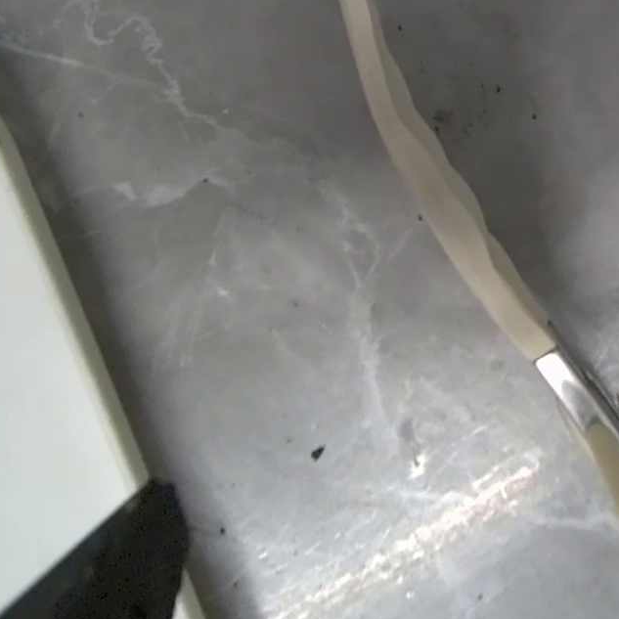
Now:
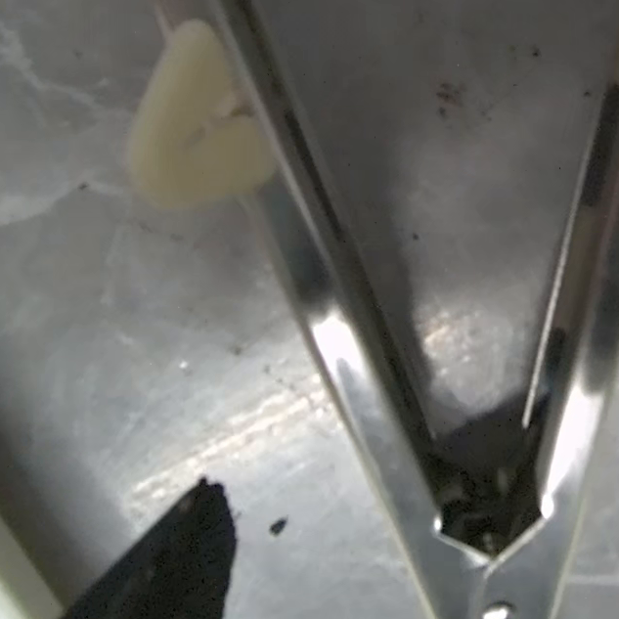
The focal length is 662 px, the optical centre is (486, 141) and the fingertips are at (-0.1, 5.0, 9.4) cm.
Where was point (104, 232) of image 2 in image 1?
[215, 212]
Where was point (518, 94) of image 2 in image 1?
[488, 116]
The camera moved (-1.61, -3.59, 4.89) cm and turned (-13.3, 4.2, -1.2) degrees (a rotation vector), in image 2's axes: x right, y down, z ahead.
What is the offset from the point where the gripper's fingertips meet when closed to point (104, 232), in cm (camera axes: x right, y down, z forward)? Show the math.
Same point in image 1: (215, 212)
Lens distortion: small
Corrected for the turn = (215, 212) rotated by (13.3, -4.2, 1.2) degrees = (155, 51)
Shift in y = 51 - 232 = -181 px
Pixels from centre = 51 - 141 = -90 px
Depth = (focal length · move down - pixels from centre · move ahead) / shift = (662 · (-3.59) - (-90) · 4.89) / (-181) = (-2376.58 - (-440.1)) / (-181) = -1936.48 / (-181) = 10.7 cm
Right of the camera = (x - centre x) · depth / focal length = (104 - 486) · 10.7 / 662 = -6.2 cm
Down from the camera = (y - centre y) · depth / focal length = (232 - 141) · 10.7 / 662 = 1.5 cm
From the fingertips = (right, down, depth) - fingertips = (-6.2, 1.5, 10.7) - (-0.1, 5.0, 9.4) = (-6.1, -3.5, 1.3) cm
Between the fingers? no
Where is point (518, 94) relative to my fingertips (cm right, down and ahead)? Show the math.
Same point in image 1: (488, 116)
Lens distortion: small
Corrected for the turn = (488, 116) rotated by (13.3, -4.2, 1.2) degrees = (441, -43)
Shift in y = -43 - 94 = -137 px
Pixels from centre = -43 - 141 = -184 px
Depth = (focal length · move down - pixels from centre · move ahead) / shift = (662 · (-3.59) - (-184) · 4.89) / (-137) = (-2376.58 - (-899.76)) / (-137) = -1476.82 / (-137) = 10.8 cm
Right of the camera = (x - centre x) · depth / focal length = (518 - 486) · 10.8 / 662 = 0.5 cm
Down from the camera = (y - centre y) · depth / focal length = (94 - 141) · 10.8 / 662 = -0.8 cm
From the fingertips = (right, down, depth) - fingertips = (0.5, -0.8, 10.8) - (-0.1, 5.0, 9.4) = (0.6, -5.8, 1.4) cm
Between the fingers? no
